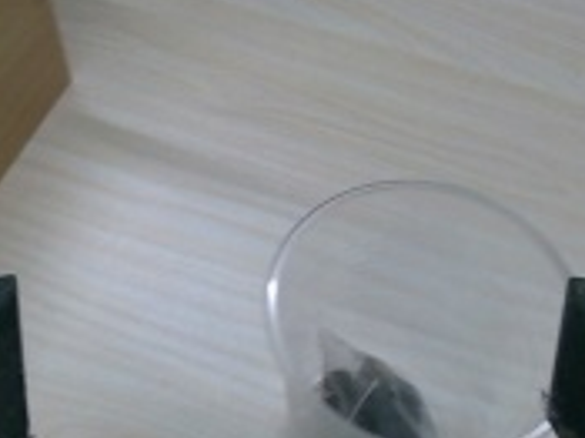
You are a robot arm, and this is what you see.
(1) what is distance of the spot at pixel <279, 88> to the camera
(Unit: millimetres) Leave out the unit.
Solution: 330
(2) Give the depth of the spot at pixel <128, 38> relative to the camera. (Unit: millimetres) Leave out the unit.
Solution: 344
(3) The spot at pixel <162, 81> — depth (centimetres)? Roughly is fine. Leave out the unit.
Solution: 33
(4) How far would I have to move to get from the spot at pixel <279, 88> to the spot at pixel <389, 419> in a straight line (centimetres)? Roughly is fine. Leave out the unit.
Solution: 17
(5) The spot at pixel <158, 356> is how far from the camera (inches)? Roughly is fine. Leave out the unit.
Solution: 10
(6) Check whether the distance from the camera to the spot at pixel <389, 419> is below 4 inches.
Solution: No.
